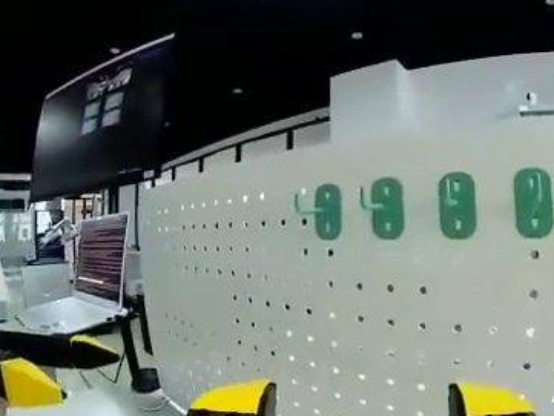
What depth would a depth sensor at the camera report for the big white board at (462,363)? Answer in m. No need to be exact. 0.18 m.
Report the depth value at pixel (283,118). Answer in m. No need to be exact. 3.98 m.
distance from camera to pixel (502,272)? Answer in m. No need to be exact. 0.17 m.
